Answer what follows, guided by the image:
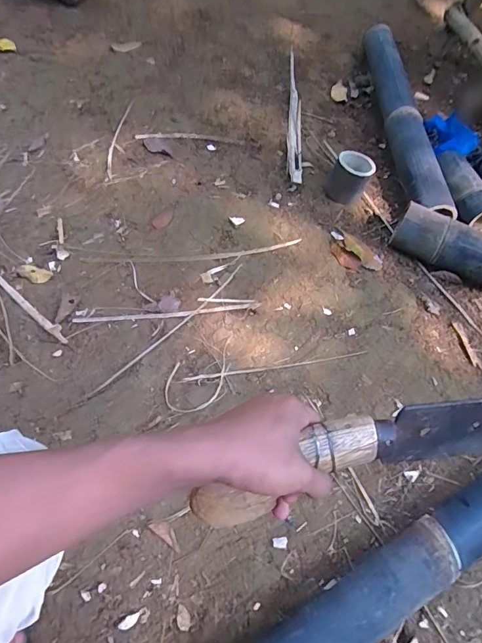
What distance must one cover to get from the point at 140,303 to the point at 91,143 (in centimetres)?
52.8

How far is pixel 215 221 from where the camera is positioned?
0.945 metres

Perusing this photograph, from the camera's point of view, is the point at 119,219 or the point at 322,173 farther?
the point at 322,173

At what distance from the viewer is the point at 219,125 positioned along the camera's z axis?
1.189 m

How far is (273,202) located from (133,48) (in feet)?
2.757

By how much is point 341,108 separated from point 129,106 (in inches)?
25.45

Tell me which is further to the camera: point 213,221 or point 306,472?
point 213,221

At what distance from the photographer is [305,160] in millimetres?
1100

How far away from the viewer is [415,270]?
938mm

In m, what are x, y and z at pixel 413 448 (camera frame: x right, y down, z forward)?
(0.152, 0.111, 0.365)

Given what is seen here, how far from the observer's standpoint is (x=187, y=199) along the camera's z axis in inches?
39.02

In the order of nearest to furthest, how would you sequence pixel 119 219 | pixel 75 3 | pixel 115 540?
pixel 115 540, pixel 119 219, pixel 75 3

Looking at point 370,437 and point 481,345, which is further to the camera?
point 481,345

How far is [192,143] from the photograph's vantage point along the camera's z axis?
1.126m

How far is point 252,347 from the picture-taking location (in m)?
0.781

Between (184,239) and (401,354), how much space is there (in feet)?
1.658

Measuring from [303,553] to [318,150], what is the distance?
3.230 ft

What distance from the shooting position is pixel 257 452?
11.23 inches

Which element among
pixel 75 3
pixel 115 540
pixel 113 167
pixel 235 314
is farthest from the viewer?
pixel 75 3

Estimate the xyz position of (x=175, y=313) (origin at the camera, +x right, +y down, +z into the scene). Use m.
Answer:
(-0.129, -0.016, 0.819)

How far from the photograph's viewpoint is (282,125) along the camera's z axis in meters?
1.181

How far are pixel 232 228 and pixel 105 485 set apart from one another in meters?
0.745

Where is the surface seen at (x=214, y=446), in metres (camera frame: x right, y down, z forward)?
(-0.018, 0.083, 0.277)
